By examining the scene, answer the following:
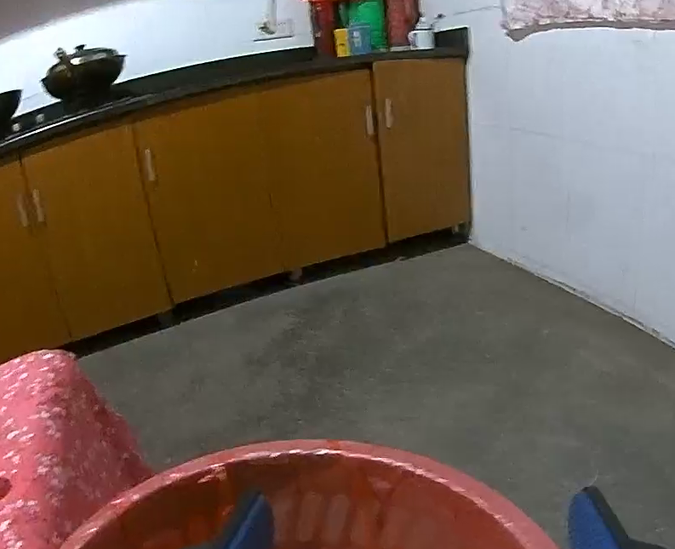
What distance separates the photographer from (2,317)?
1503mm

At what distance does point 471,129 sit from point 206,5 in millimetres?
1214

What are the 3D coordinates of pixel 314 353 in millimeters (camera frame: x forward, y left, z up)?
(1432, 64, -216)

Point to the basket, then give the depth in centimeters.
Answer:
[341,452], 29.2 centimeters

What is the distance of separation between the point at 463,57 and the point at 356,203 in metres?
0.684

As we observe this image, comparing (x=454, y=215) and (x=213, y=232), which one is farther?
(x=454, y=215)

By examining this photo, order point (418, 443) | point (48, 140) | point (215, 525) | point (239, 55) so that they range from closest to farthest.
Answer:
point (215, 525) < point (418, 443) < point (48, 140) < point (239, 55)

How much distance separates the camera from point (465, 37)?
1.770 m

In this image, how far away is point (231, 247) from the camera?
1.748 meters

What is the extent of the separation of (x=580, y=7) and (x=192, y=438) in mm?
1523

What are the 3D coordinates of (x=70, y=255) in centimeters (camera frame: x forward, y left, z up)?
(155.1, 87.2, 9.4)

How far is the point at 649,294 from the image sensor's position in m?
1.243

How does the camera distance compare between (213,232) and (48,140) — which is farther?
(213,232)

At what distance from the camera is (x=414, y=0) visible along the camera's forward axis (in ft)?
6.507

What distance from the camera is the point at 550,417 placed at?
1.024 metres

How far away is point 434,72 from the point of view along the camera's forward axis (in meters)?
1.787

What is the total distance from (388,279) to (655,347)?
936 millimetres

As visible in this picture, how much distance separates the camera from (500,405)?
1096mm
